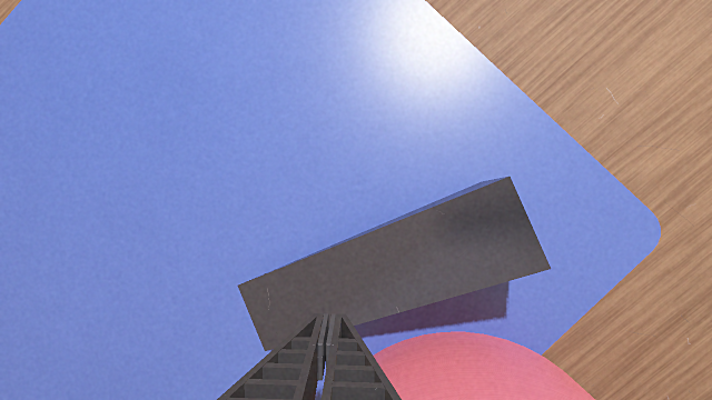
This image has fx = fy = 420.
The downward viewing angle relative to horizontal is 84 deg.
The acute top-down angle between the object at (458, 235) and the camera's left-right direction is 23 deg.
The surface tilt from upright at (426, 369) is 2 deg.
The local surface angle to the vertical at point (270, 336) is 69 deg.
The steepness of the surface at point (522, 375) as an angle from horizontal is 88 deg.
